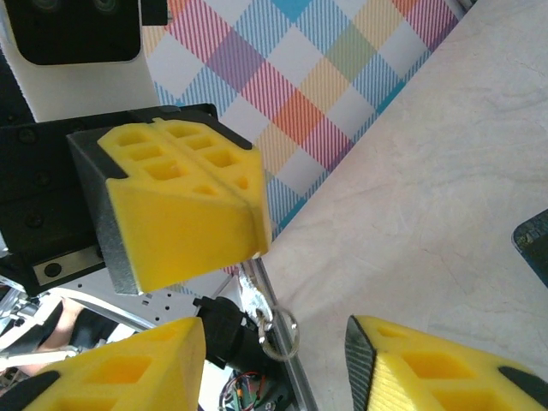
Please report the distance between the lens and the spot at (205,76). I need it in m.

Approximately 0.669 metres.

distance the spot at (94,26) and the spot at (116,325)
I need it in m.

Around 1.465 metres, point to point.

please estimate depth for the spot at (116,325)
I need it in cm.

135.8 centimetres.

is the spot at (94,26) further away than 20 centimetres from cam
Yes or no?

no

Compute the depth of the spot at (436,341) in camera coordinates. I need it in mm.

Estimated at 73 millimetres.

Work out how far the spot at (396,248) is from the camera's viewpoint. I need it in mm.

Estimated at 457 millimetres.

